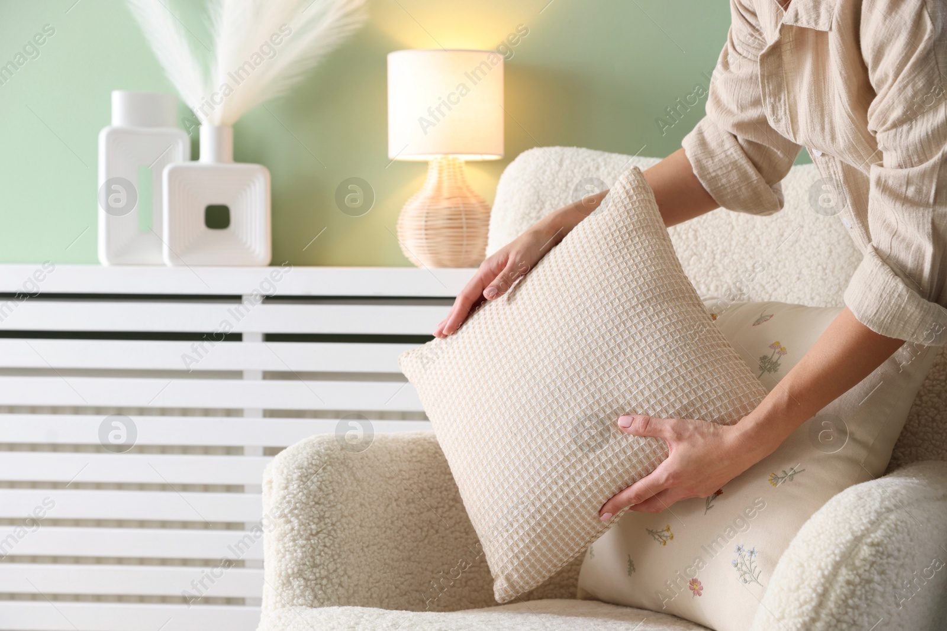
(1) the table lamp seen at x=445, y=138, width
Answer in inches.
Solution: 8 inches
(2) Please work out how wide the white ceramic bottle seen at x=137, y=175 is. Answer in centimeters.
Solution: Maybe 17 centimeters.
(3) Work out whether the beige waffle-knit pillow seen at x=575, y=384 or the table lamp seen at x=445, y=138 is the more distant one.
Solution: It would be the table lamp.
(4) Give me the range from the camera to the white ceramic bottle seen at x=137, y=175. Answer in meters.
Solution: Approximately 1.99 meters.
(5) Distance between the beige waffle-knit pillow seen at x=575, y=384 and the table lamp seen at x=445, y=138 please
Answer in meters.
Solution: Approximately 0.81 meters.
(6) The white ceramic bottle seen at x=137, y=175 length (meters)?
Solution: I'd say 0.31 meters.
